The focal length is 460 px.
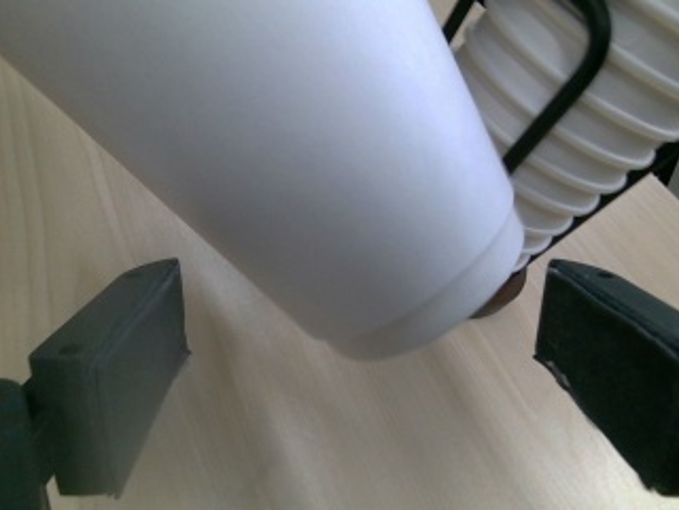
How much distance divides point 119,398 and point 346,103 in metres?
0.059

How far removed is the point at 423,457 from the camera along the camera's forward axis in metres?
0.165

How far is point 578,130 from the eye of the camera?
0.154 meters

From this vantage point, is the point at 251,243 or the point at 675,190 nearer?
the point at 251,243

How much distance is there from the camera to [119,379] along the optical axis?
0.067 meters

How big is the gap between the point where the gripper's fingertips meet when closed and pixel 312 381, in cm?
6.5

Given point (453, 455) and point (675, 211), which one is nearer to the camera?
point (453, 455)

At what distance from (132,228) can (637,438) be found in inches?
6.42

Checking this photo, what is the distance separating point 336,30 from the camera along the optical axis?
2.86 inches

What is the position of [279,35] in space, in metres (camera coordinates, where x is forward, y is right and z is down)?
(0.071, -0.009, -0.034)

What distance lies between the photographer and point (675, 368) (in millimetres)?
67

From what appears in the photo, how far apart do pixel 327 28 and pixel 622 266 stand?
1.059ft

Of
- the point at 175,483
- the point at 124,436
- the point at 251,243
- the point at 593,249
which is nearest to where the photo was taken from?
the point at 124,436

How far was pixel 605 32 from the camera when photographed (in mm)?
133

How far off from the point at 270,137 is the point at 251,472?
0.104 meters

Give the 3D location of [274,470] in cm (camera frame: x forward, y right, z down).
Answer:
(14.0, -2.0, 6.6)

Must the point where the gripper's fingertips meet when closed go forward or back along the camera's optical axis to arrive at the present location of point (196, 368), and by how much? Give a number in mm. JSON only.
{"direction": "forward", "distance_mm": 36}

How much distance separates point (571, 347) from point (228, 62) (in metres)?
0.080

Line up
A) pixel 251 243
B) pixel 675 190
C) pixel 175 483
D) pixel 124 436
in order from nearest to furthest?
pixel 124 436
pixel 251 243
pixel 175 483
pixel 675 190

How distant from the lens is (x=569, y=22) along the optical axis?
14.0cm

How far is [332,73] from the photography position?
75mm

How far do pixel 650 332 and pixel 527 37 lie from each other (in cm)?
11.5

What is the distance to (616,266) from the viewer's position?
32.0cm

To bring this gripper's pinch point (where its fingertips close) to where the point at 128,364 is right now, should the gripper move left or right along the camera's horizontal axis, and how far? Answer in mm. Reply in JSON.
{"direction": "left", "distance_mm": 37}

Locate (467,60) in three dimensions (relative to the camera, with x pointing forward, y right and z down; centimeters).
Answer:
(17.4, 4.8, -7.3)

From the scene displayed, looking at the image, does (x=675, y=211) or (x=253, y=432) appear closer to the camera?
(x=253, y=432)

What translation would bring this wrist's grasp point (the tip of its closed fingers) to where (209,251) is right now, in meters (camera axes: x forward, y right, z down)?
(0.067, -0.056, -0.010)
